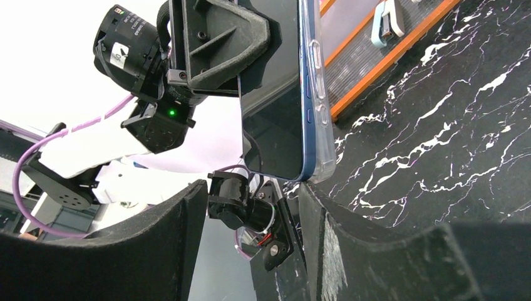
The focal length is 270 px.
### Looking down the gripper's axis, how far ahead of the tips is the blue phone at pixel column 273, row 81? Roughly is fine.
0.04 m

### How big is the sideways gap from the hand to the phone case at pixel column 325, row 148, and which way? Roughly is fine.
0.04 m to the right

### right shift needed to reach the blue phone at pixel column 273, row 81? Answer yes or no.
yes

